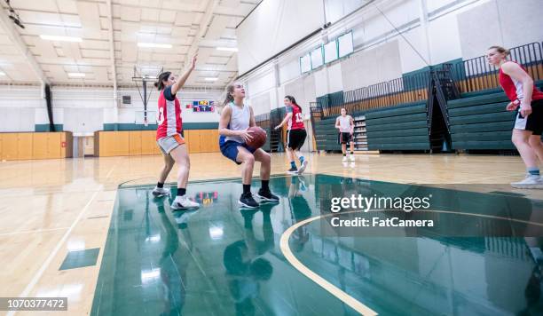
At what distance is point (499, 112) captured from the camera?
20.6 feet

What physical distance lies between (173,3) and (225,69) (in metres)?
8.48

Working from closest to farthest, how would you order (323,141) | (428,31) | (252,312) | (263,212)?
(252,312) → (263,212) → (428,31) → (323,141)

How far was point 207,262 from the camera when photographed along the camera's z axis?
1393 millimetres

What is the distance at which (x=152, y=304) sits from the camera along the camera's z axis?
103 centimetres

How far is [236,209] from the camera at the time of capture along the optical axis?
8.43 ft

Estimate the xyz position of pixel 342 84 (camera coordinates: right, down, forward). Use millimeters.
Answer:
(3142, -3220, 12297)

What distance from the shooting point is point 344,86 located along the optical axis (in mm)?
12219

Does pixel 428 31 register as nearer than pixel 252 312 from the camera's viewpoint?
No

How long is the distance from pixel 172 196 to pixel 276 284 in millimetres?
2577

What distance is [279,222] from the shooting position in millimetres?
2061

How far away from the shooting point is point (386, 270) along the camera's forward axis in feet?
3.91

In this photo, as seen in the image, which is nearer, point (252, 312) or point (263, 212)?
point (252, 312)

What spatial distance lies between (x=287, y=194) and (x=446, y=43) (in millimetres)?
8297

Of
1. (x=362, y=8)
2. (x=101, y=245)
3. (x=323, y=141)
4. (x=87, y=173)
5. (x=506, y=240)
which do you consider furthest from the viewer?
(x=323, y=141)

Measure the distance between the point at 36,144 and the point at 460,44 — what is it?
2540 cm

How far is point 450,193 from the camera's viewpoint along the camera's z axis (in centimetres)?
264

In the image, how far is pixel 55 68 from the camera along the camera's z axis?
59.0 ft

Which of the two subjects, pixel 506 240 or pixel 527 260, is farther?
pixel 506 240

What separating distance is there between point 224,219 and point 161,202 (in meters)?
1.16

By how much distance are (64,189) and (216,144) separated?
20447mm

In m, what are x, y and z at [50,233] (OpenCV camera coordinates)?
(-1.61, 0.55, 2.03)

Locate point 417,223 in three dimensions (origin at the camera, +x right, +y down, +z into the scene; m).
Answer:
(0.96, 0.43, 1.84)
